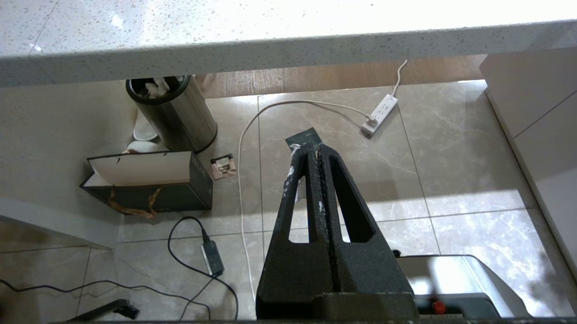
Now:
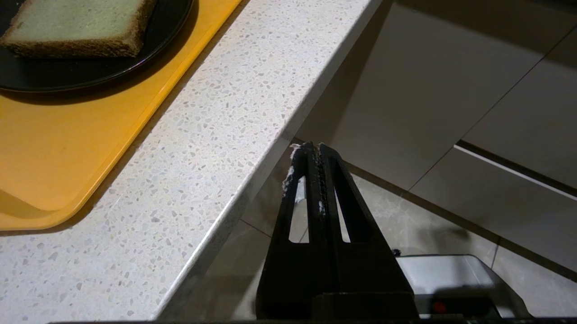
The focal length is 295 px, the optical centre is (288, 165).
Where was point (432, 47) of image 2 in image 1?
out of view
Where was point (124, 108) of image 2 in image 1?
out of view
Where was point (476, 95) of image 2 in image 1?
out of view
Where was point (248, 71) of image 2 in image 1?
out of view
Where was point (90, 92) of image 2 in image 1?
out of view
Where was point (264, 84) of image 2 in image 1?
out of view
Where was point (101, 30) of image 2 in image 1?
out of view
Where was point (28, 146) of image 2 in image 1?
out of view
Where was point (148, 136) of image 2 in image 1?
out of view
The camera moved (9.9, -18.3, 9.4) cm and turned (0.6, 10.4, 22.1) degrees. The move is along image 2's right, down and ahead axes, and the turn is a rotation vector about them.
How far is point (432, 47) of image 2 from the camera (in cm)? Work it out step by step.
Match in image 1: out of view, so can't triangulate
Estimated depth ~ 52.6 cm
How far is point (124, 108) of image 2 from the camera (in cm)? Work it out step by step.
Match in image 1: out of view, so can't triangulate
Estimated depth ~ 23.6 cm
